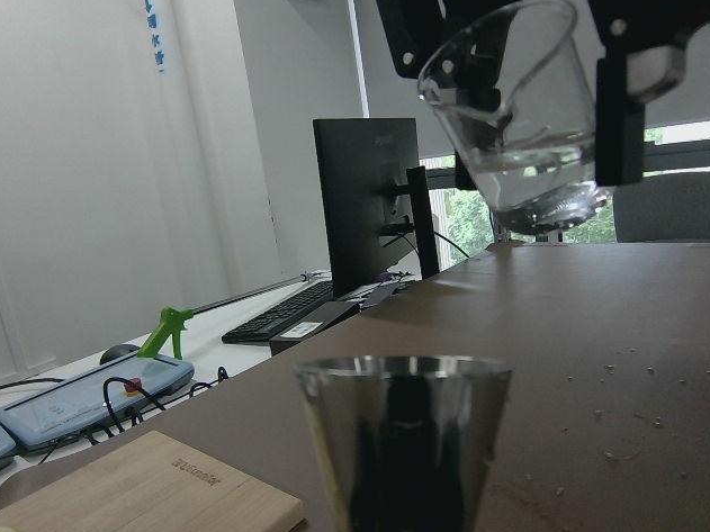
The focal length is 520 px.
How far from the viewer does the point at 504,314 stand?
0.833 m

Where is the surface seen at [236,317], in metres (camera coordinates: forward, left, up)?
(1.381, 0.312, -0.137)

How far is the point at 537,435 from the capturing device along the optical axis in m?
0.491

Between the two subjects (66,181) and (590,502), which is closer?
(590,502)

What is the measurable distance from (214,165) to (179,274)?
2.144ft

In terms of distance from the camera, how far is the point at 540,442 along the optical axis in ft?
1.570

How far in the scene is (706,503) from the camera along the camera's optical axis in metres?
0.375

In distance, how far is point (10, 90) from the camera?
7.128 feet

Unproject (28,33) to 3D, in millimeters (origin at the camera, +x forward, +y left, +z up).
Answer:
(2216, 1390, 993)

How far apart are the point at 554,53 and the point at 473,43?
0.083 ft

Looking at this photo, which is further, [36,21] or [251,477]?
[36,21]

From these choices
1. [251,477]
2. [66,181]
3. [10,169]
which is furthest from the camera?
[66,181]

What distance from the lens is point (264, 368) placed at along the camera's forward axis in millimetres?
751

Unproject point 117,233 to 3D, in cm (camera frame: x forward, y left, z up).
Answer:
(252.8, 114.8, 15.8)

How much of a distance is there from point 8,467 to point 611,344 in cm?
87.6

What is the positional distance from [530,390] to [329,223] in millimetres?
470

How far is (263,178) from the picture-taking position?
2.356 metres

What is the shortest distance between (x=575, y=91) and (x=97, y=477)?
525mm

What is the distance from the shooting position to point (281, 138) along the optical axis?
7.980ft

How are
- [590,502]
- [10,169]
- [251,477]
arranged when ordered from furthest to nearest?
[10,169], [251,477], [590,502]

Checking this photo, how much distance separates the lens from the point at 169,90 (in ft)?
7.855

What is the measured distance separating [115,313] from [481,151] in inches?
104.61
